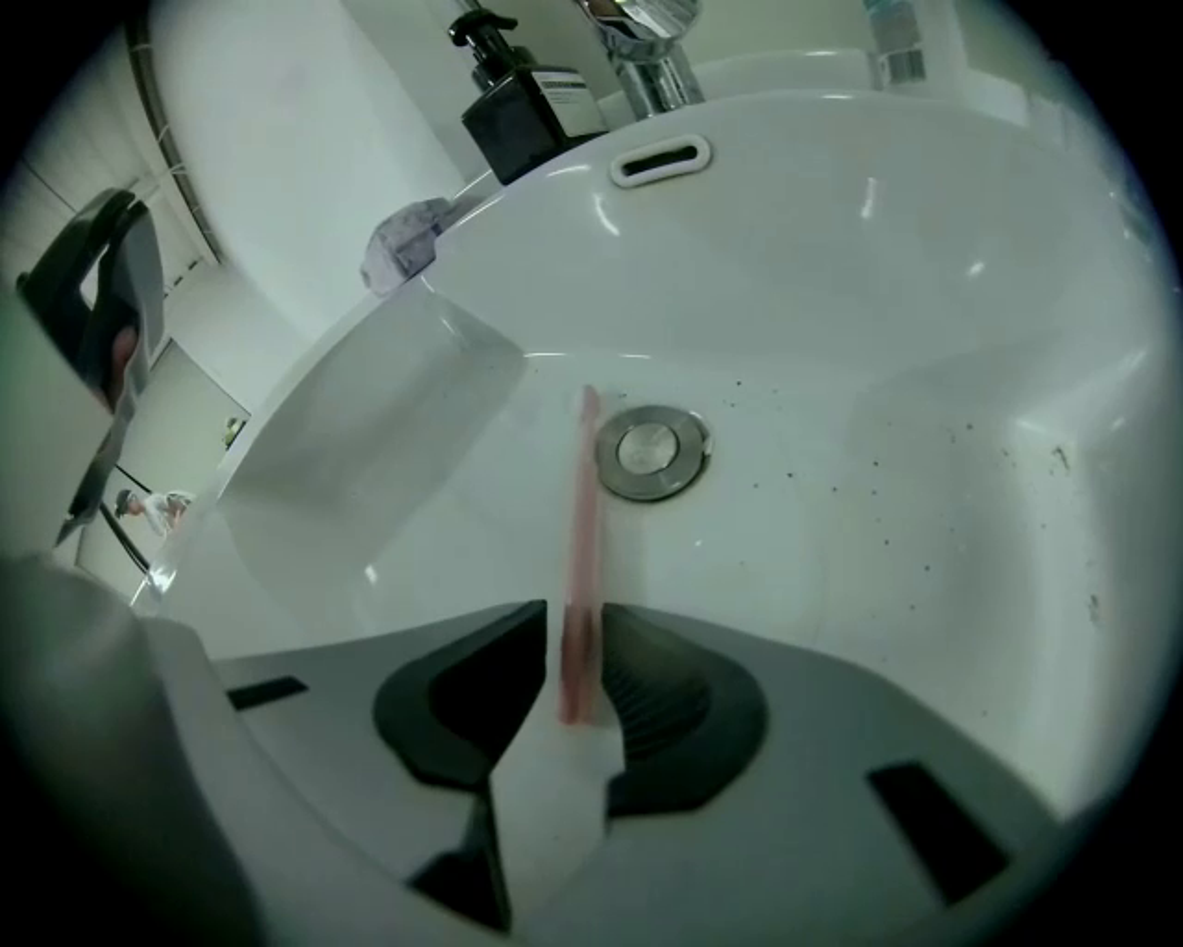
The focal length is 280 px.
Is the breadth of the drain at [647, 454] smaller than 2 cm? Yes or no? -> no
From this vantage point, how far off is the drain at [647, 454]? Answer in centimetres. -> 14.7 cm
